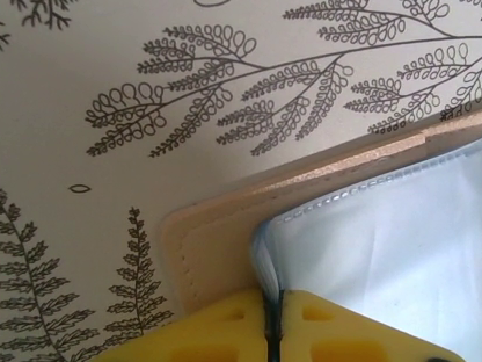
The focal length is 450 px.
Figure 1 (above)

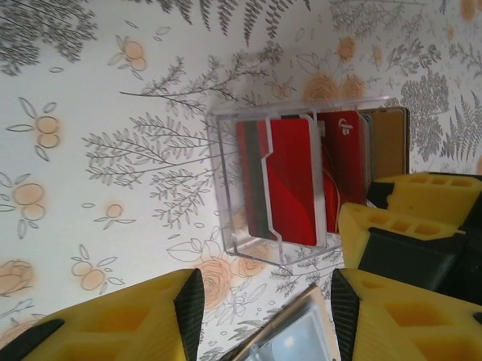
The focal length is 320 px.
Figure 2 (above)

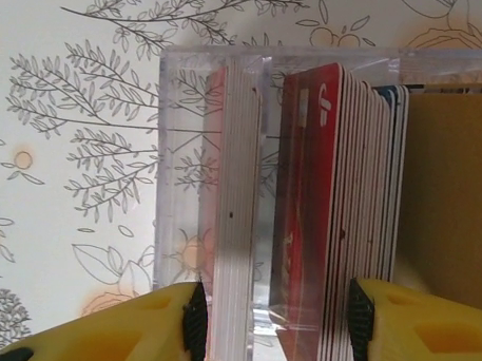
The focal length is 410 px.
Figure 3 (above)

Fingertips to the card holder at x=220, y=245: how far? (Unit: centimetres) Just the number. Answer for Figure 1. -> 1.9
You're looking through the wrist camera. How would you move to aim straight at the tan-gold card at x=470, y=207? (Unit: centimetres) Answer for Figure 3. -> 4.2 to the right and 2.1 up
